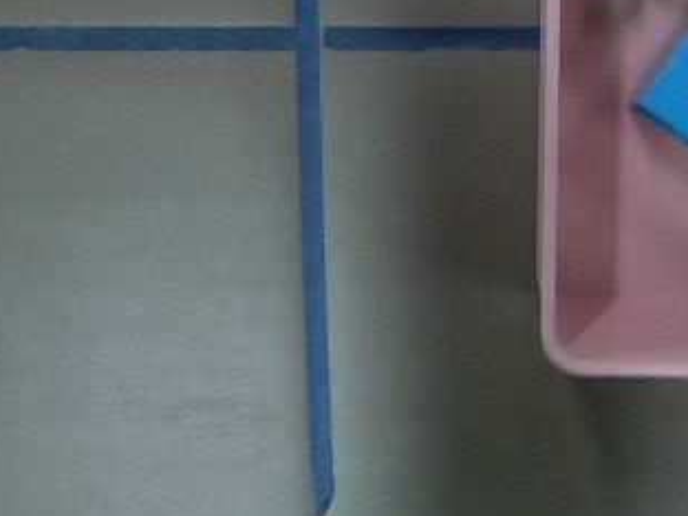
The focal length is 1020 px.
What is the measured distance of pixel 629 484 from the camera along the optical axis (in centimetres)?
45.0

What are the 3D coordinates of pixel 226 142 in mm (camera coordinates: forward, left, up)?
(443, 50, 50)

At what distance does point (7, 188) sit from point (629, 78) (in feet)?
0.885

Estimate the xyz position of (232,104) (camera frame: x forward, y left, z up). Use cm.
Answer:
(44.1, 4.7, 6.5)

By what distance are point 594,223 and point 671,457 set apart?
0.367ft

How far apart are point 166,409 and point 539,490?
0.169 metres

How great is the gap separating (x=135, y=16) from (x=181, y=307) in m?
0.126

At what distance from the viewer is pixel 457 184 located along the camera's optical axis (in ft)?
1.436

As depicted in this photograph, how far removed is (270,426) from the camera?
0.460 meters

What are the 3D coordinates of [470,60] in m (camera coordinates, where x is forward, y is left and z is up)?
(0.430, -0.054, 0.084)

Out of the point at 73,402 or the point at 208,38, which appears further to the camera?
the point at 73,402

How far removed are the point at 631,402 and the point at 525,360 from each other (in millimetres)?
51

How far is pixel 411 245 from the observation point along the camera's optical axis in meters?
0.443

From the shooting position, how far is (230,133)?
1.453ft

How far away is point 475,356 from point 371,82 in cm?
12.7

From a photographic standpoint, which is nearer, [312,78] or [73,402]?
[312,78]

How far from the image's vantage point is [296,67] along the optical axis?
17.17 inches

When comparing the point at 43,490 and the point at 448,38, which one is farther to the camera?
the point at 43,490

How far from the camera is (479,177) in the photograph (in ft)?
1.432

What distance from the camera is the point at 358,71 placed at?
434mm

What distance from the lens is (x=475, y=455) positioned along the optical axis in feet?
1.490
